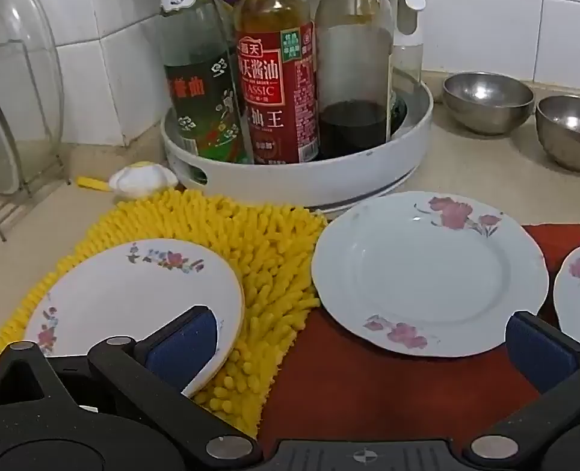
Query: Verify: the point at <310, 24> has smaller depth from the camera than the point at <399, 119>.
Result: yes
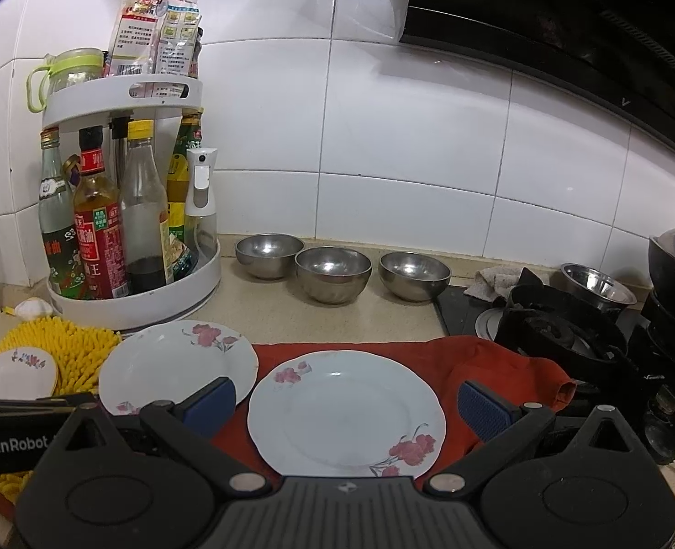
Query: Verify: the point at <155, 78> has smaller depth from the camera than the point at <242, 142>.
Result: yes
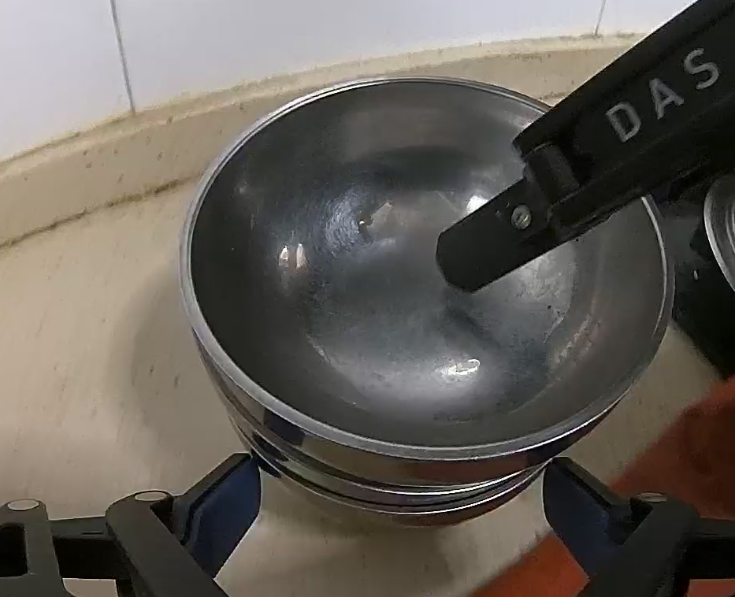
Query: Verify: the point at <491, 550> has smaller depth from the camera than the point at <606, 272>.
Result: no
